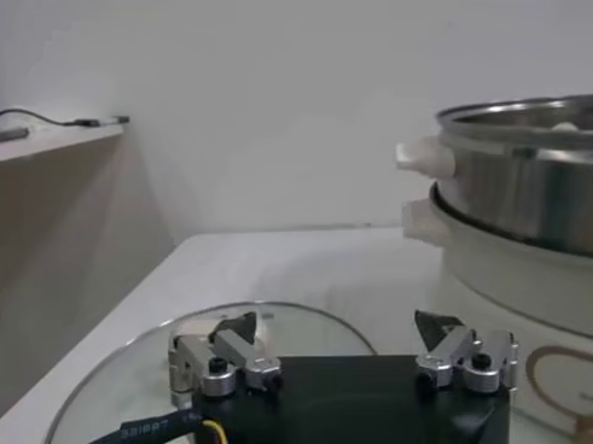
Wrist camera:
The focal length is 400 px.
Seen from the camera, the spot at pixel (163,42) lies at a depth of 26 inches.
The camera sees the spot at pixel (389,337) at a depth of 16 inches.
Along the camera's viewing axis, the spot at pixel (296,36) is 25 inches out.
The depth of the spot at pixel (150,185) is 29 inches.
